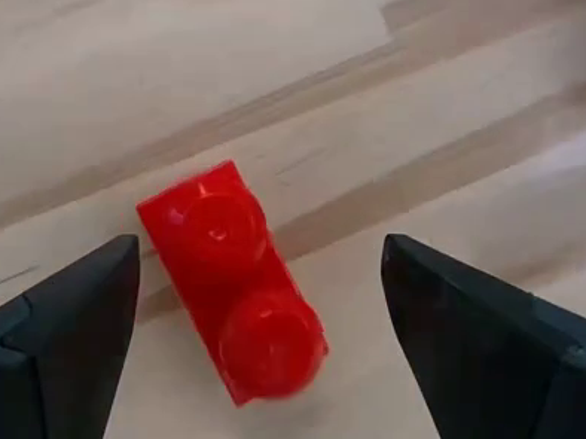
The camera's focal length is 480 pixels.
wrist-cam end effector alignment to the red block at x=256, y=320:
0.2 centimeters left, 1.7 centimeters down
